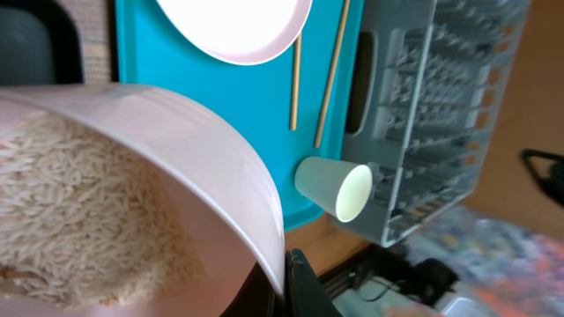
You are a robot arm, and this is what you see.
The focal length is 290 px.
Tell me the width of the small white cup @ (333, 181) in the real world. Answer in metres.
About 0.067 metres.
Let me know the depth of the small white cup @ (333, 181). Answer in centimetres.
The small white cup @ (333, 181) sits about 34.8 centimetres away.
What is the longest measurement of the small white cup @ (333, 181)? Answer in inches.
Around 4.0 inches, longest side.
